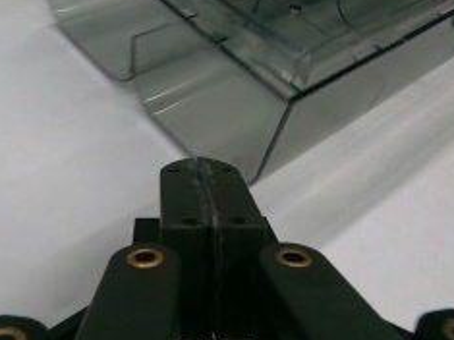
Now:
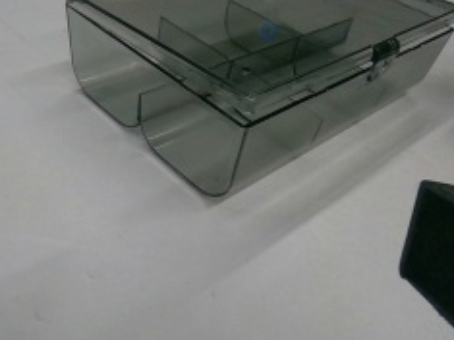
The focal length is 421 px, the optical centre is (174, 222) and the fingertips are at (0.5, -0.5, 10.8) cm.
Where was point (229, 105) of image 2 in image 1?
[252, 54]
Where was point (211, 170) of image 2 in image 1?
[227, 148]
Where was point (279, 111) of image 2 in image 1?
[337, 75]
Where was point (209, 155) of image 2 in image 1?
[225, 126]
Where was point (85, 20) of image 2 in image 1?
out of view
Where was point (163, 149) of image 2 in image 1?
[164, 116]
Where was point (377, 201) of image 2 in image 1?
[444, 195]
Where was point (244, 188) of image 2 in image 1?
[272, 173]
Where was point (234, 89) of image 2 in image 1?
[265, 32]
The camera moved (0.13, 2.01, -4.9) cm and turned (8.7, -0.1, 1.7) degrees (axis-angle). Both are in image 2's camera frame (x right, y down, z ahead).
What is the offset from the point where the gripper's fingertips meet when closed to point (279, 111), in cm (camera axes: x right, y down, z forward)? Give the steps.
Match in image 1: (337, 75)
Lens distortion: small
Corrected for the turn = (337, 75) rotated by (-8.7, 0.1, -1.7) degrees = (328, 139)
Shift in x = 328 - 279 = 49 px
Pixels from centre = 328 - 174 = 154 px
Depth = (focal length * move right - pixels from centre * move ahead) / shift = (421 * 0.13 - 154 * (-4.9)) / 49 = (54.73 - (-754.6)) / 49 = 809.33 / 49 = 16.5 cm
Right of the camera = (x - centre x) * depth / focal length = (279 - 174) * 16.5 / 421 = 4.1 cm
Down from the camera = (y - centre y) * depth / focal length = (111 - 222) * 16.5 / 421 = -4.4 cm
Offset = (right, down, depth) - fingertips = (4.1, -4.4, 16.5) - (0.5, -0.5, 10.8) = (3.6, -3.9, 5.7) cm
Between the fingers? no
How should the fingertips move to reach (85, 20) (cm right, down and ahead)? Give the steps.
Match in image 1: out of view, so can't triangulate
Depth: about 19.8 cm
Right of the camera = (x - centre x) * depth / focal length = (85 - 174) * 19.8 / 421 = -4.2 cm
Down from the camera = (y - centre y) * depth / focal length = (20 - 222) * 19.8 / 421 = -9.5 cm
Offset = (right, down, depth) - fingertips = (-4.2, -9.5, 19.8) - (0.5, -0.5, 10.8) = (-4.7, -9.0, 9.0) cm
Between the fingers? no
